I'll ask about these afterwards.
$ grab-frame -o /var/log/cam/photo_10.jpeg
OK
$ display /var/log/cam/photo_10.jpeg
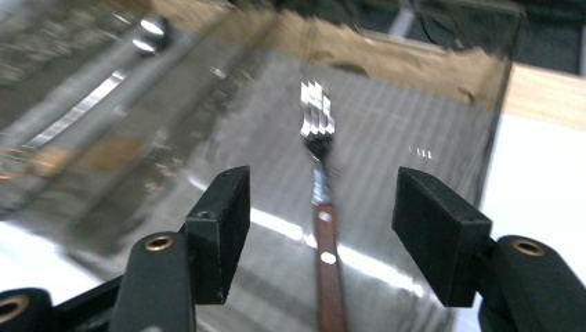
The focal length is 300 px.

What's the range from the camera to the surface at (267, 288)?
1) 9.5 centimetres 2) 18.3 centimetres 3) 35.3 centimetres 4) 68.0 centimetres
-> 2
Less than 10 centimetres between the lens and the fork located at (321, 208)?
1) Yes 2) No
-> 2
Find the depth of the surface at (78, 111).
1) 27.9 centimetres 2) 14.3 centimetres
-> 1
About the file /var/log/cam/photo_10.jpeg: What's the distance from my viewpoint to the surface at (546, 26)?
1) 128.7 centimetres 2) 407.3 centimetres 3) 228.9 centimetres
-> 1
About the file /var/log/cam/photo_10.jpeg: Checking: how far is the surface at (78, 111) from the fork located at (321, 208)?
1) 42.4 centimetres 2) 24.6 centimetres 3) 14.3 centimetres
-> 2
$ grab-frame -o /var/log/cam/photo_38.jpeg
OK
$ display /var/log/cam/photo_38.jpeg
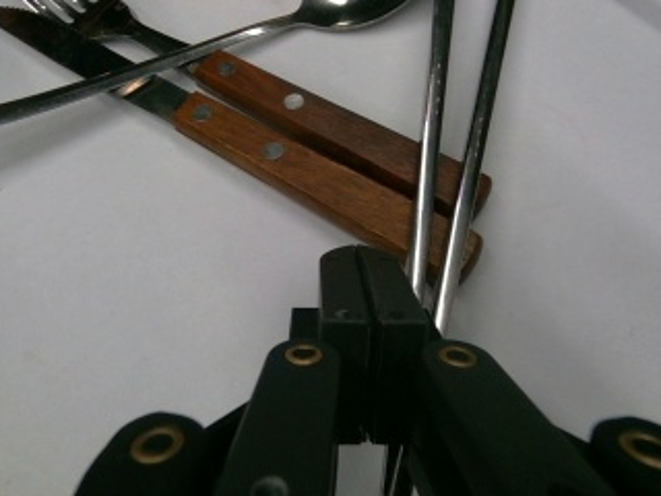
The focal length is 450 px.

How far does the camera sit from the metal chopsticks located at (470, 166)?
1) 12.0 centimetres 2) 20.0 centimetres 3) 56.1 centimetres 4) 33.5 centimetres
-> 1
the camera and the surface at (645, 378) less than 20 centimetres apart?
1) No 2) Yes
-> 2
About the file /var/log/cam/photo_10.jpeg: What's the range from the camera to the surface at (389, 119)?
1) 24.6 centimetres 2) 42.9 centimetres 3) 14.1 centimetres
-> 1
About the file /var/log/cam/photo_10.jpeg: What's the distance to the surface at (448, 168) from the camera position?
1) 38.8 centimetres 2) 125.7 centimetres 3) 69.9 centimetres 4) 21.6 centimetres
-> 4
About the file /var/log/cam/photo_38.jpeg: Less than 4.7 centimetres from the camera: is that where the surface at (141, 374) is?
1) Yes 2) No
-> 2
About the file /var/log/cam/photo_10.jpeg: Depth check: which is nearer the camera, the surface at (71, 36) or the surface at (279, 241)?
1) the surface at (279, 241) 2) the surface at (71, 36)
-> 1
